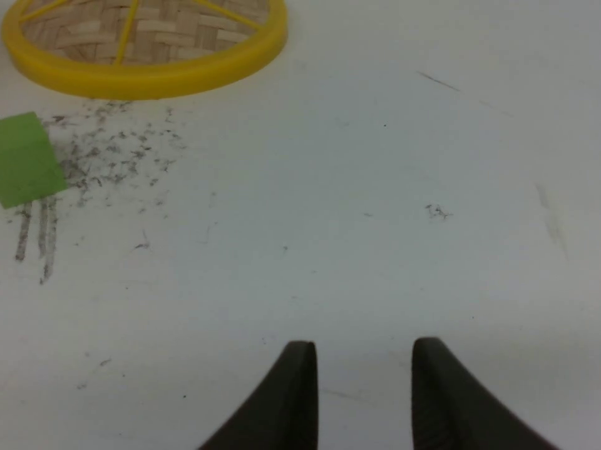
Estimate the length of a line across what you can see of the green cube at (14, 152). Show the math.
Physical size ≈ 4.6 cm
Opposite edges: (1, 119), (34, 199)
Apparent size = √((34 − 1)² + (199 − 119)²) = 87 px
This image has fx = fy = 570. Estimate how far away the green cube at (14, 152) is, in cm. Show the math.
Distance from the camera = focal length × physical size ÷ apparent size = 570 × 4.6 ÷ 87 = 30.1 cm
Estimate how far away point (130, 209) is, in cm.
31.3
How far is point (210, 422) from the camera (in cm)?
22.5
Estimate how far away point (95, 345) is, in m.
0.25
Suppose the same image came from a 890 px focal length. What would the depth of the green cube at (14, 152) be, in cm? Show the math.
Distance from the camera = focal length × physical size ÷ apparent size = 890 × 4.6 ÷ 87 = 47.1 cm
